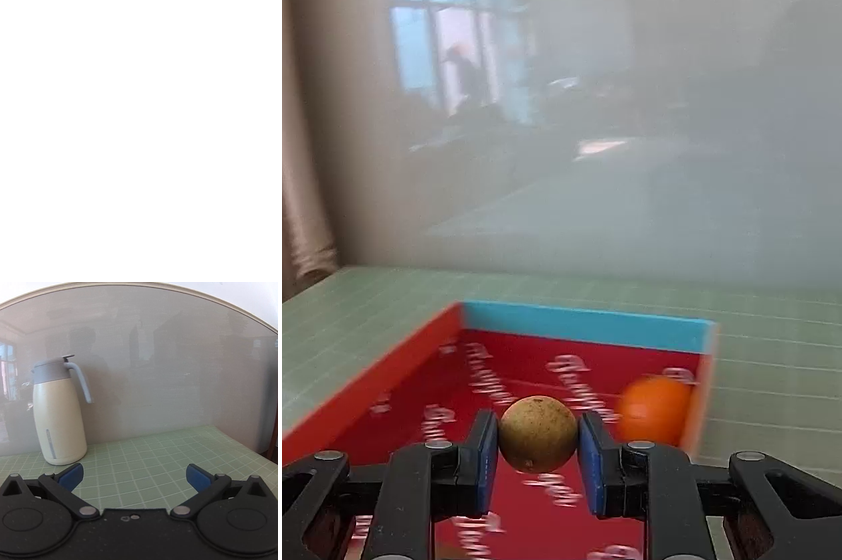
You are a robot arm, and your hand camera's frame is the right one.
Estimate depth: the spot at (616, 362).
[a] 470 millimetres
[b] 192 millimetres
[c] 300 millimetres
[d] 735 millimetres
[c] 300 millimetres
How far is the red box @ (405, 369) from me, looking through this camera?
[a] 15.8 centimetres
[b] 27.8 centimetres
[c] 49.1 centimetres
[b] 27.8 centimetres
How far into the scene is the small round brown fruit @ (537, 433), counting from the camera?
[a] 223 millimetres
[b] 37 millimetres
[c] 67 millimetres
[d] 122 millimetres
[d] 122 millimetres
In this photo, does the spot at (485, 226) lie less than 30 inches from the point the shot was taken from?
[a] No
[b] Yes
[b] Yes
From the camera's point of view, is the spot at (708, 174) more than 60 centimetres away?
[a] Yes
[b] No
[b] No
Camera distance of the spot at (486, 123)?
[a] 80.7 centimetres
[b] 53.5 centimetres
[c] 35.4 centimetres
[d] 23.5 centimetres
[b] 53.5 centimetres
